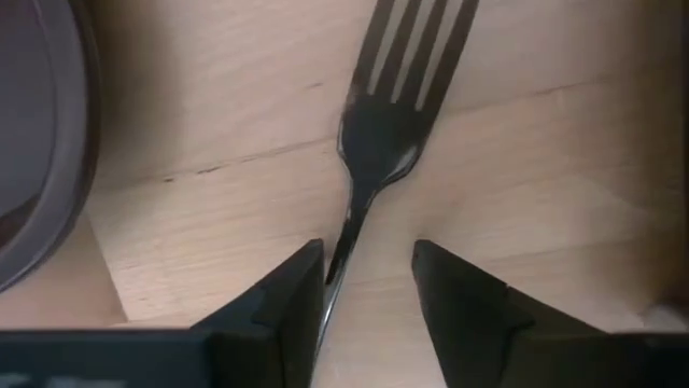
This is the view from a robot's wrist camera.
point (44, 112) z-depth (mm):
99
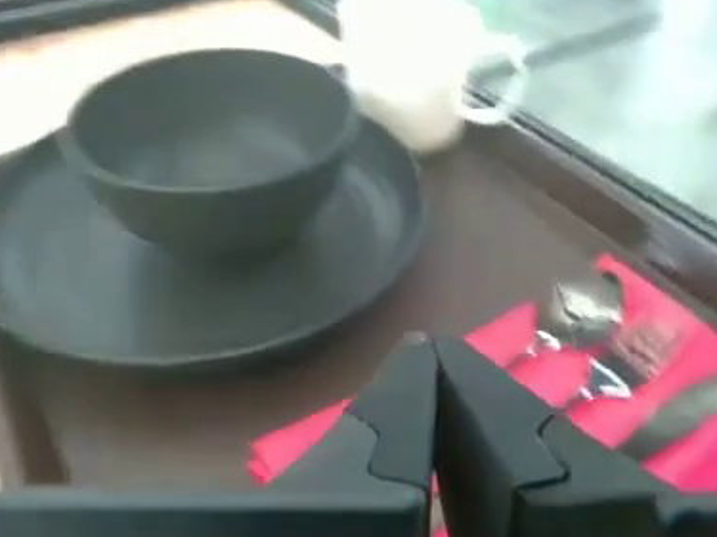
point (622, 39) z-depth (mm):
2996
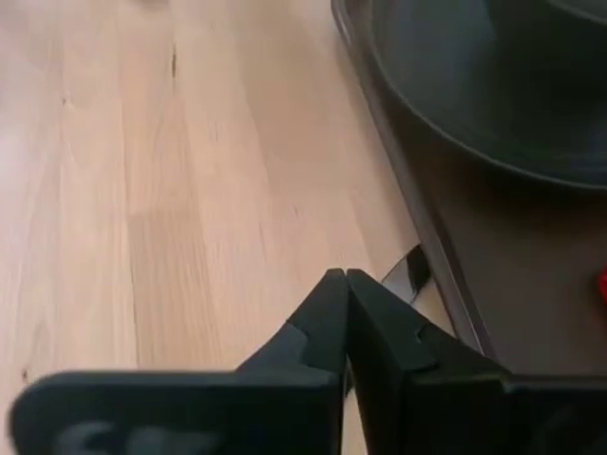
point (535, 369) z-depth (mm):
202
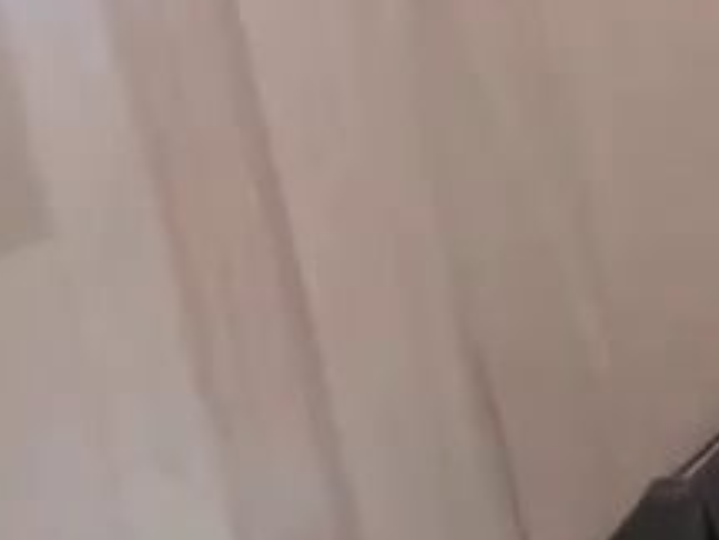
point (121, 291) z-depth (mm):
189
